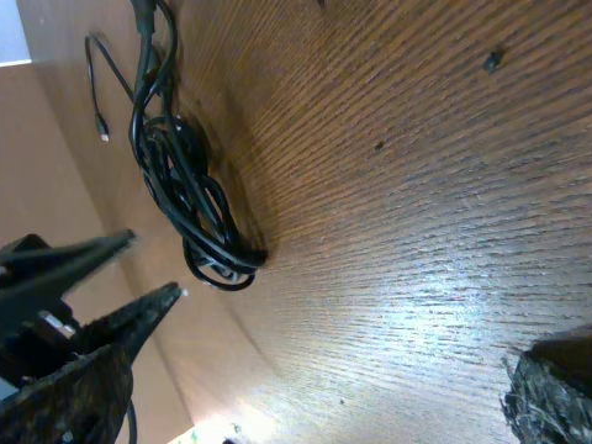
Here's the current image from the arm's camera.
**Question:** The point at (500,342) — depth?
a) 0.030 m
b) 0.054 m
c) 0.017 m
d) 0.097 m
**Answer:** d

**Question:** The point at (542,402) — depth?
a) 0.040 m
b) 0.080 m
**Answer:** b

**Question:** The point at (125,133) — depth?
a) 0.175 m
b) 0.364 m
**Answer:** b

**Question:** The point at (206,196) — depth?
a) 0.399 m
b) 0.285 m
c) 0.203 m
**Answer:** c

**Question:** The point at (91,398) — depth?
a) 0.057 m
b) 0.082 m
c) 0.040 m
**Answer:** b

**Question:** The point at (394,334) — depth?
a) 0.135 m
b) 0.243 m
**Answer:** a

